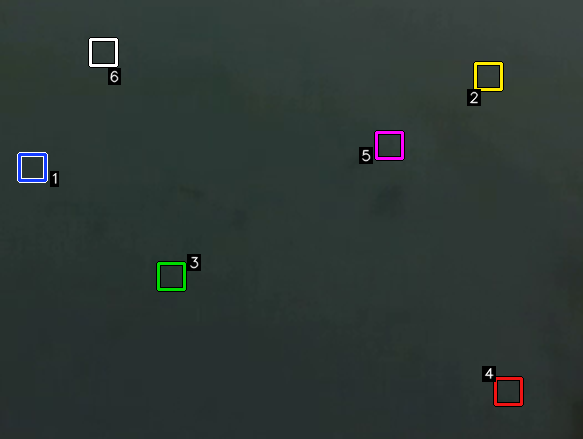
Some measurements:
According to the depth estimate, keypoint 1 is 0.41 m from the camera.
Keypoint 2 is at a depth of 0.48 m.
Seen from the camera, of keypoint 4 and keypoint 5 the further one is keypoint 5.
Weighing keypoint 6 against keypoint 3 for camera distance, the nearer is keypoint 3.
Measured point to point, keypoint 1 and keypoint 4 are 0.15 m apart.
